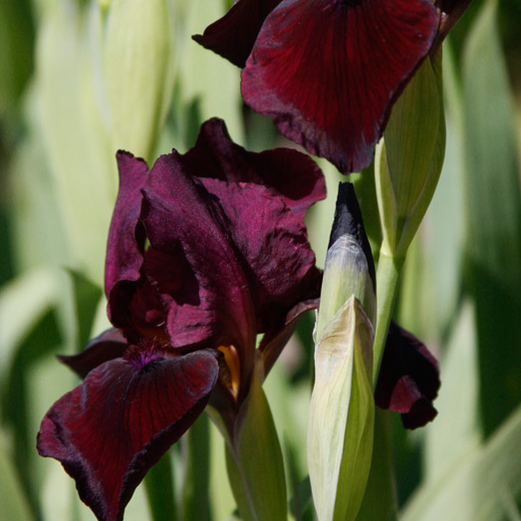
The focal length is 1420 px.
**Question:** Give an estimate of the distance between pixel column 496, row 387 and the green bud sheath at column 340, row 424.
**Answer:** 18.3 centimetres

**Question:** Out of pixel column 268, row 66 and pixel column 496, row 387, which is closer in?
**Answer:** pixel column 268, row 66

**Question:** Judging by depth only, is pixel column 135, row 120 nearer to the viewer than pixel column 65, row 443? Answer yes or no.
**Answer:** no

